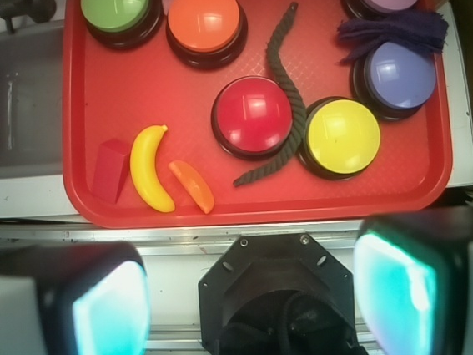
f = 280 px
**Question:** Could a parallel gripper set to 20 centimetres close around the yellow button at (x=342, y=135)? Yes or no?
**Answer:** Yes.

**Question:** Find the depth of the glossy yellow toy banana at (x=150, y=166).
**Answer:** 26.9 centimetres.

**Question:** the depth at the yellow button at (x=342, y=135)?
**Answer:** 26.6 centimetres.

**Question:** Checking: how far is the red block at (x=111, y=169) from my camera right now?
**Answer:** 27.3 centimetres.

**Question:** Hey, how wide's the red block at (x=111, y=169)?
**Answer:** 3.4 centimetres.

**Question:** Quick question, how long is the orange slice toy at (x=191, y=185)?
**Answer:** 6.0 centimetres.

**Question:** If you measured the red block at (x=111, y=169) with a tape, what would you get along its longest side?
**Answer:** 6.5 centimetres.

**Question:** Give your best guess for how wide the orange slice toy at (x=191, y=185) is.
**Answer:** 2.0 centimetres.

